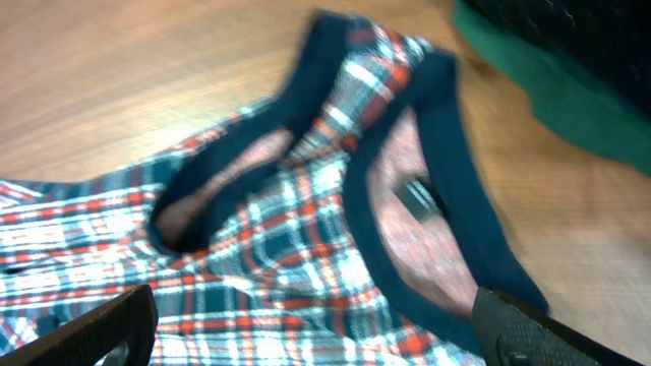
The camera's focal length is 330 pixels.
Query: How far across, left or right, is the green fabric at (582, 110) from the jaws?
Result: 13.5 centimetres right
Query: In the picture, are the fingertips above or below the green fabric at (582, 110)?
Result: below
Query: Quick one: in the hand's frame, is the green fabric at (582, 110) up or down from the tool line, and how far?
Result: 3.4 centimetres up
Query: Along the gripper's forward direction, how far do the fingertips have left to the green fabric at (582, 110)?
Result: 10.0 centimetres
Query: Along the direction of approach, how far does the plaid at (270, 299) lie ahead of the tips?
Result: 10.8 centimetres
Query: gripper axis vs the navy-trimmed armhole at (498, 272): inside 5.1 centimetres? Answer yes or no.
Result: no
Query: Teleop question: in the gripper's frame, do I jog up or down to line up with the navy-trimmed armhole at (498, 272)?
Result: down
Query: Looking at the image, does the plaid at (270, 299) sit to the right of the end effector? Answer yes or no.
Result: no
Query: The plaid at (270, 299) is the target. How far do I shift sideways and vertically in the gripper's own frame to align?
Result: 3.8 centimetres left; 10.4 centimetres down
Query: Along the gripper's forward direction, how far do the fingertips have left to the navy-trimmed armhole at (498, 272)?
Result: 7.7 centimetres
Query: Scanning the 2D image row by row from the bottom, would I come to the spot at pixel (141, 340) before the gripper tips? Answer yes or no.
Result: yes
